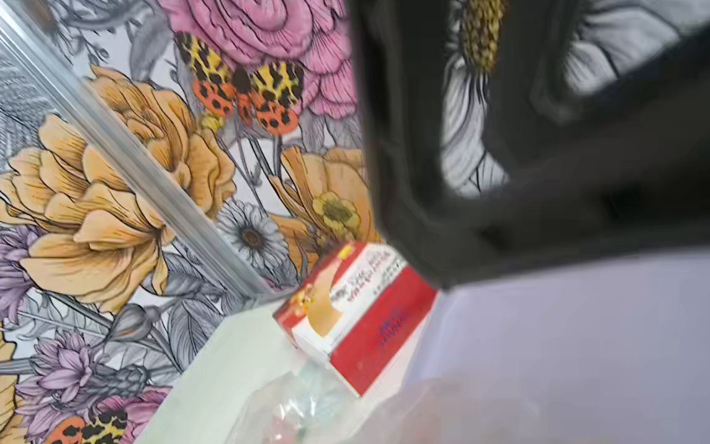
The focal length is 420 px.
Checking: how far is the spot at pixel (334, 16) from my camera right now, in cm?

40.5

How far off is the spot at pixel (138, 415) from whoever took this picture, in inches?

21.4

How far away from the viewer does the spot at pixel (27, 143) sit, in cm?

55.2

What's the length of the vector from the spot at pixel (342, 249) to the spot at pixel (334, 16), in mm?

203

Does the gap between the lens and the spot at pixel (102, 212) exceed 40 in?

No

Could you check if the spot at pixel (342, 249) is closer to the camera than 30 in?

Yes

